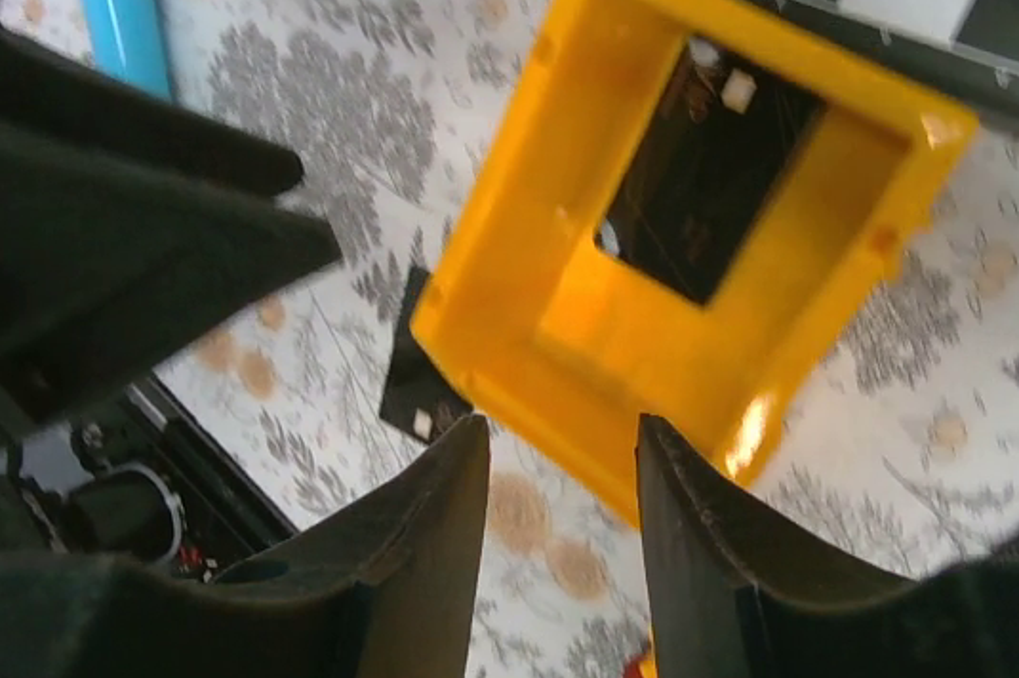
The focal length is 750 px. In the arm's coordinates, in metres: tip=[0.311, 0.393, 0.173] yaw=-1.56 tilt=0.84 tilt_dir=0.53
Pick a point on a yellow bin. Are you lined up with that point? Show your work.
Yellow bin: at (560, 339)
Going straight down, the gripper lands at: (759, 329)
Error right in the picture ≈ -0.085 m
Error up in the picture ≈ -0.011 m
Picture right, in the arm's axes = (cos(yaw), sin(yaw)) = (cos(-1.56), sin(-1.56)) = (0.011, -1.000)
Picture up, in the arm's axes = (-sin(yaw), cos(yaw)) = (1.000, 0.011)
Move = error right * picture right + error up * picture up = -0.085 * (0.011, -1.000) + (-0.011) * (1.000, 0.011) = (-0.012, 0.085) m
New position = tip + move = (0.311, 0.393) + (-0.012, 0.085) = (0.299, 0.478) m
Distance to move = sqrt((-0.012)^2 + 0.085^2) = 0.086 m
Lined up (within 0.02 m)? 0.086 >= 0.02, so no
